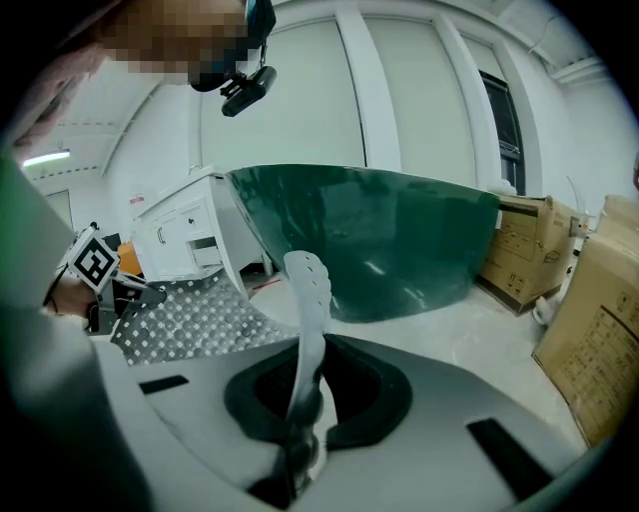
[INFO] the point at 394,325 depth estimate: 56.1 cm
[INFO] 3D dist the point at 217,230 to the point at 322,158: 94.0 cm
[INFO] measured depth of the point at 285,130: 102.6 cm
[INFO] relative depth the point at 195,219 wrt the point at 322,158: -37.9 cm
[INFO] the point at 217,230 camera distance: 70.1 cm
